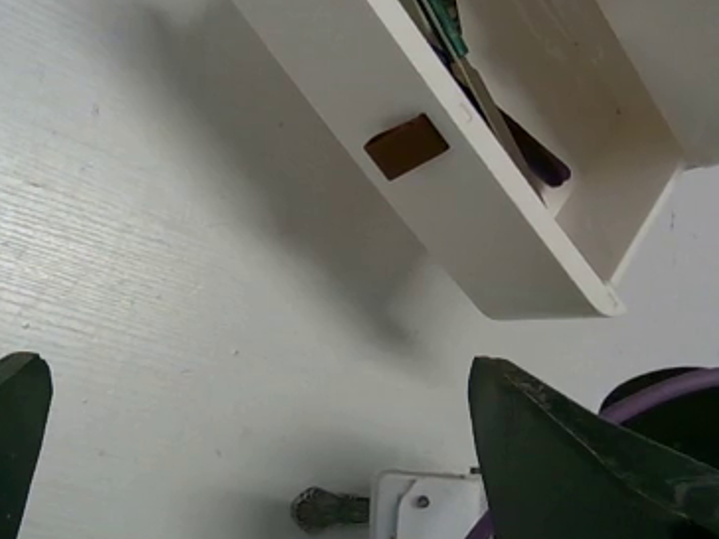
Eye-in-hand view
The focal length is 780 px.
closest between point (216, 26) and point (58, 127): point (58, 127)
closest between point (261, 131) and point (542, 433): point (542, 433)
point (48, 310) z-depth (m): 0.366
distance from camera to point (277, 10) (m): 0.351
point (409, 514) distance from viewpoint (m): 0.324
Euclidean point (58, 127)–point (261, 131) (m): 0.120
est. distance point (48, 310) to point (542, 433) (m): 0.311
